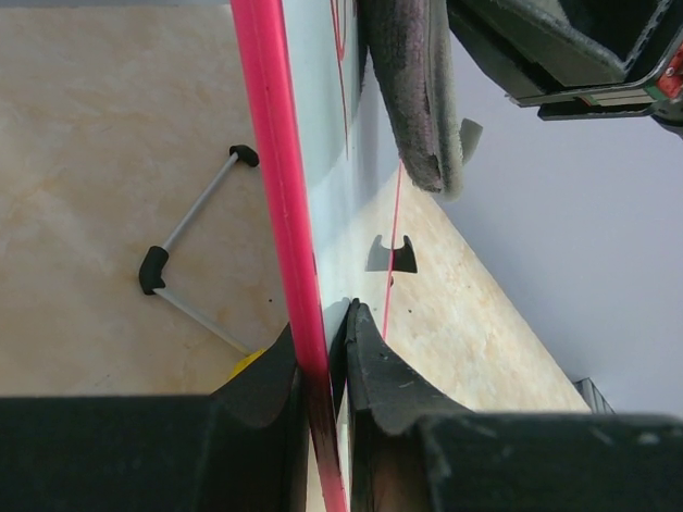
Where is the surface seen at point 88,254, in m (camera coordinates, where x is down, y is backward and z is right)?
(-0.001, -0.216, -0.119)

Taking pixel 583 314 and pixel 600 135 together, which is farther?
pixel 583 314

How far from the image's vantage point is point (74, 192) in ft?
0.739

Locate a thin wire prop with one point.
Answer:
(199, 202)

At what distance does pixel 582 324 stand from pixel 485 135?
0.326 meters

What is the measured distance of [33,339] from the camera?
181 millimetres

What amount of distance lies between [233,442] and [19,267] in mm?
193

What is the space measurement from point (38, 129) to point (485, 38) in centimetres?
21.1

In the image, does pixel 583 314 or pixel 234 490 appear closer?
pixel 234 490

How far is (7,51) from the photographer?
235 millimetres

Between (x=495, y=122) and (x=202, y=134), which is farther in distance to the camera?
(x=495, y=122)

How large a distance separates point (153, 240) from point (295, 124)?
0.197 meters

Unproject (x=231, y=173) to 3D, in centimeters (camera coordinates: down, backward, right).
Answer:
(-5.7, -32.4, -7.7)

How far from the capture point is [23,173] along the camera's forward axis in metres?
0.210

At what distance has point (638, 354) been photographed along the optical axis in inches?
28.06

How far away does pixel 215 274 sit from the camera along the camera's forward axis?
0.270 metres

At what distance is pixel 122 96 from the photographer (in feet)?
0.923

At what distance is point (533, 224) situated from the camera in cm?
66.8
